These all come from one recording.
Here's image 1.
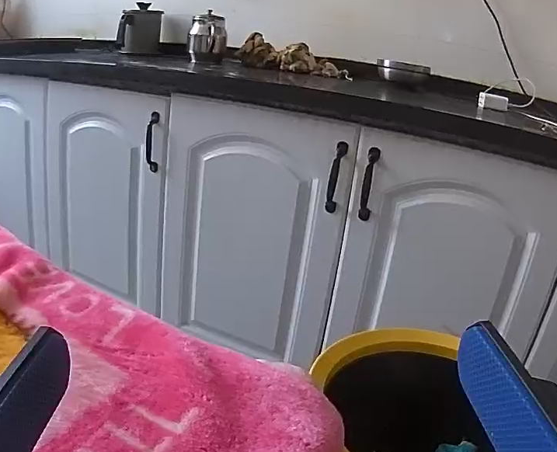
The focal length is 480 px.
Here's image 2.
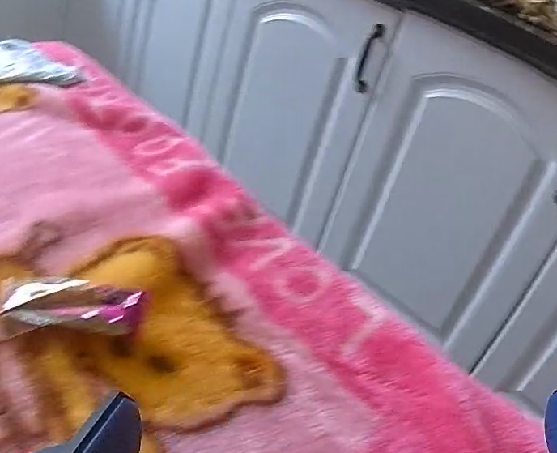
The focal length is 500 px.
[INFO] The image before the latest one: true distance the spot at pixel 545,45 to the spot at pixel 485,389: 1281 mm
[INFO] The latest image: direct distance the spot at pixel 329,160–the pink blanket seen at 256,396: 744 mm
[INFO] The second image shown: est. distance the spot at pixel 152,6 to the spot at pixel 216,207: 1058 mm
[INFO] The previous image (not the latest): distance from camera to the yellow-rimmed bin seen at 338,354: 492 mm
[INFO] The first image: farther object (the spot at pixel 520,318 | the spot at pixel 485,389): the spot at pixel 520,318
